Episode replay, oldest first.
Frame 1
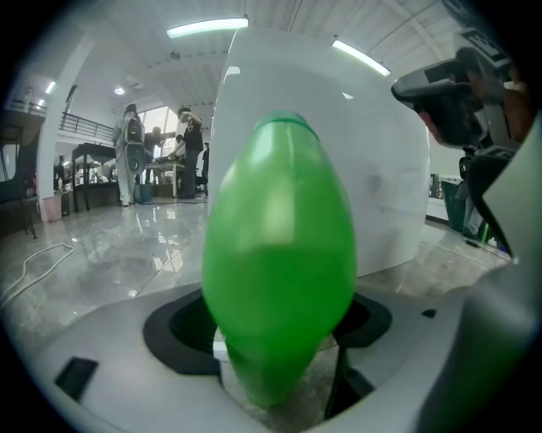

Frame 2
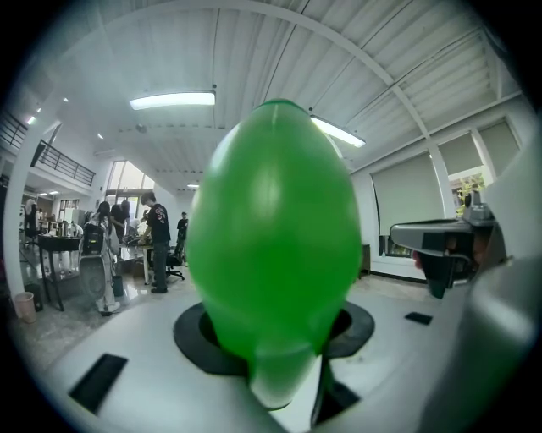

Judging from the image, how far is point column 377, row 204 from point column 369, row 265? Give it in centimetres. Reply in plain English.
The distance is about 152.5 centimeters.
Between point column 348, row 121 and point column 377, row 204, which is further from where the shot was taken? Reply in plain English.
It's point column 377, row 204.
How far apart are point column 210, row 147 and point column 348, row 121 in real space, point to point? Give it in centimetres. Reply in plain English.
That's roughly 271.4 centimeters.
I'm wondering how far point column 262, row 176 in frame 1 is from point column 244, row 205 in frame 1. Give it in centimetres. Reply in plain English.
approx 3.0 centimeters
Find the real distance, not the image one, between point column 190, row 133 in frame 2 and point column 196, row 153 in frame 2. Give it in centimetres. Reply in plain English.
My estimate is 84.2 centimeters.
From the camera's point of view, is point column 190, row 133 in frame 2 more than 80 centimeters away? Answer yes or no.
Yes.
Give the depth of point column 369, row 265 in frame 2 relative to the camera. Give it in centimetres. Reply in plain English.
Approximately 256.2 centimeters.
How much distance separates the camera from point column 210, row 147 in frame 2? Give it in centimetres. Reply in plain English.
The depth is 238.2 centimeters.
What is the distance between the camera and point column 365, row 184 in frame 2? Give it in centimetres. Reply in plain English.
290.2 centimeters from the camera.
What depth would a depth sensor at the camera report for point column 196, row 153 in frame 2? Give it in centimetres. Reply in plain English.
Depth: 249.5 centimeters.
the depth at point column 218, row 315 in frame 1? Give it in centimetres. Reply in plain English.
Somewhere near 11.2 centimeters.
